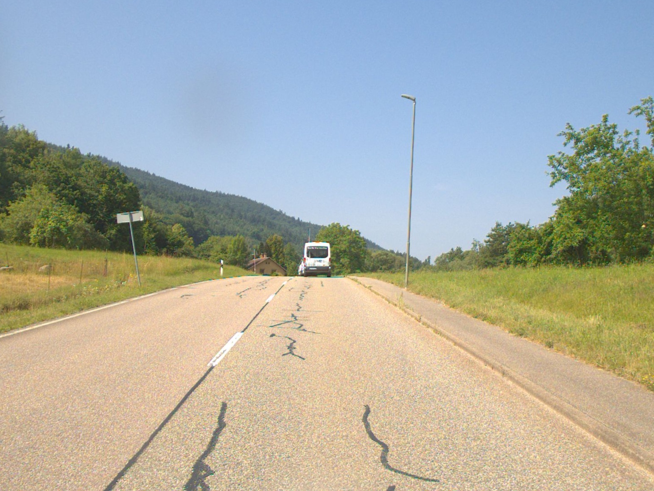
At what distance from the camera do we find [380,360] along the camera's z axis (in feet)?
33.9

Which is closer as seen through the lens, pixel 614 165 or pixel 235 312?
pixel 235 312

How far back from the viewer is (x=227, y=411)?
22.6 ft

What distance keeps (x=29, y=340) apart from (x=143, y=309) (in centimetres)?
609

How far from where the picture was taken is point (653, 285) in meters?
14.1

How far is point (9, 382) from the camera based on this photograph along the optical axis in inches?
328

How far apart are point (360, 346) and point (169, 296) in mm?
12392

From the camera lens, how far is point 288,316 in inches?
665

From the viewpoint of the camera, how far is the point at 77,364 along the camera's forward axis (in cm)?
954

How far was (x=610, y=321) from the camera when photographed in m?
11.7

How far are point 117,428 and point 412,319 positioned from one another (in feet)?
36.7

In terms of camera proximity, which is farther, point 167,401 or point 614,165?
point 614,165

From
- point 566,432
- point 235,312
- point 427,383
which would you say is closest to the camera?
point 566,432

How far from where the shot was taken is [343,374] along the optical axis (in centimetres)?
908

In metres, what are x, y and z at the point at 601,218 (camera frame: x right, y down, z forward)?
(10.58, -0.99, 27.98)

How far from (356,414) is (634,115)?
77.6 feet

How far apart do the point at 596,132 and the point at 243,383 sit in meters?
22.7

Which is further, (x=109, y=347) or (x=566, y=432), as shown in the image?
(x=109, y=347)

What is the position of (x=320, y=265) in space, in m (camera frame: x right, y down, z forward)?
(-0.44, 1.39, 52.70)

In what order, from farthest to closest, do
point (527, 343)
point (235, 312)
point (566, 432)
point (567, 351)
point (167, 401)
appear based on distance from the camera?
point (235, 312) → point (527, 343) → point (567, 351) → point (167, 401) → point (566, 432)

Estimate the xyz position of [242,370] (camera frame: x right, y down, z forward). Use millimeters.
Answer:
(-1075, 1505, 9248)

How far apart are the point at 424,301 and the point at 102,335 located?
36.8 ft

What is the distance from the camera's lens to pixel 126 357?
10.2 metres
